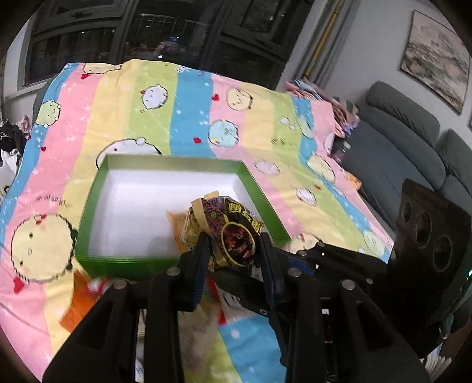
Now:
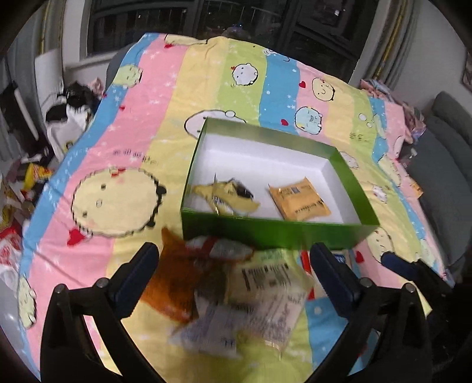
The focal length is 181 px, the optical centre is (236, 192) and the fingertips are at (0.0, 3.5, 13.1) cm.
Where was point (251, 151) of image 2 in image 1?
[155, 179]
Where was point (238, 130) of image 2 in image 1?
[139, 161]
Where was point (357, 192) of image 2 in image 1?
[263, 204]
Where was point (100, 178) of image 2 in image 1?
[28, 226]
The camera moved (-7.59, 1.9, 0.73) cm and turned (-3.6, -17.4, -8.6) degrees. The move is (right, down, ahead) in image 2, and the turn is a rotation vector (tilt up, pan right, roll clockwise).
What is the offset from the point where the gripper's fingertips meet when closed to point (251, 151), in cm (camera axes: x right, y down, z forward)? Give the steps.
Match in image 1: (155, 179)
Lens distortion: too large to triangulate
Depth ≈ 33.8 cm
Right of the camera ≈ 2.8 cm
Down from the camera ≈ -7.9 cm
From the fingertips = (right, down, depth) - fingertips = (2.8, -7.9, 33.8) - (0.0, 3.5, 13.1) = (2.8, -11.4, 20.7) cm
If I closed now, would that point be between the fingertips? no
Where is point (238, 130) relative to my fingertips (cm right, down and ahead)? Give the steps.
Match in image 1: (139, 161)
Lens distortion: too large to triangulate
Depth ≈ 30.5 cm
Right of the camera ≈ 0.4 cm
Down from the camera ≈ -11.0 cm
From the fingertips = (right, down, depth) - fingertips = (0.4, -11.0, 30.5) - (0.0, 3.5, 13.1) = (0.4, -14.5, 17.4) cm
If I closed now, would that point be between the fingertips? no
